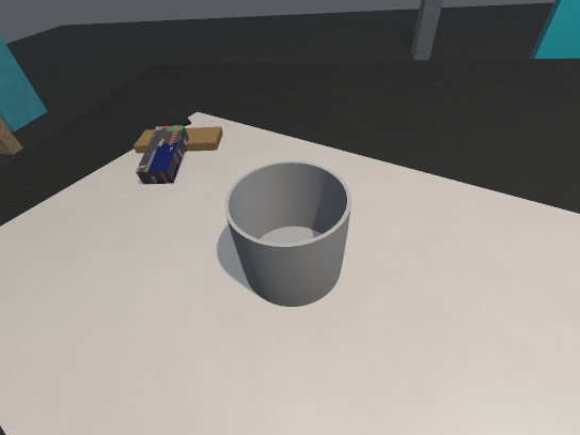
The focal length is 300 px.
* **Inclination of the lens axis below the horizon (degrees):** 46
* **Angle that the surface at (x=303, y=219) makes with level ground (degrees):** 87
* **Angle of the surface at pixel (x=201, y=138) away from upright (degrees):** 88
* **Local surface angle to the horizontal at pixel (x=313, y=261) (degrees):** 89
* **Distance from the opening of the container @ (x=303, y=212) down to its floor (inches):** 3.1
